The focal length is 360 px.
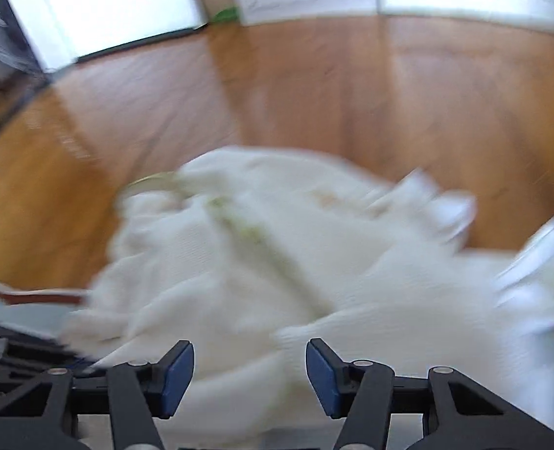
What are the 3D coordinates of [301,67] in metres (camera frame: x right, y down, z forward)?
(0.053, -0.309, 0.670)

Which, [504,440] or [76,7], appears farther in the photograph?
[76,7]

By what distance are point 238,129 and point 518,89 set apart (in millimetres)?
481

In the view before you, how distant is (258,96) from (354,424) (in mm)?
604

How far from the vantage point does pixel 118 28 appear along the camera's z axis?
4.085 ft

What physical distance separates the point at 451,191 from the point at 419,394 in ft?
1.086

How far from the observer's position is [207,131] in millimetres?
551

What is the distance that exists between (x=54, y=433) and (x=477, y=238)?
0.349 m

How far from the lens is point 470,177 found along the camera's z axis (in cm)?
37.3

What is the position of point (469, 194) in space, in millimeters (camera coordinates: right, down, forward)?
(206, -36, 354)

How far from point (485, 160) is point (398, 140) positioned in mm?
114

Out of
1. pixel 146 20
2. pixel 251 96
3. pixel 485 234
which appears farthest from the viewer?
pixel 146 20

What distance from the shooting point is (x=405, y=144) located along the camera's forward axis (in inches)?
17.06

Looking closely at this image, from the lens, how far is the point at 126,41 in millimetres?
1284

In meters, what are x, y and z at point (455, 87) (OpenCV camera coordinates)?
(0.294, -0.231, 0.522)

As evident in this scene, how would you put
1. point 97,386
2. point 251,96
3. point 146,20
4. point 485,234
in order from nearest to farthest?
point 97,386
point 485,234
point 251,96
point 146,20

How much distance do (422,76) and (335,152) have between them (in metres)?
0.275

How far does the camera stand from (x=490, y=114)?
45.5cm

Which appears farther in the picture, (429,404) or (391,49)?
(391,49)

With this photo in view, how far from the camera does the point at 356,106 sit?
1.702 ft

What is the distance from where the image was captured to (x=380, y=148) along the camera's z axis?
436mm

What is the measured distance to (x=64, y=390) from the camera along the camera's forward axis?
0.067 metres

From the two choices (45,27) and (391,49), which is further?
(45,27)
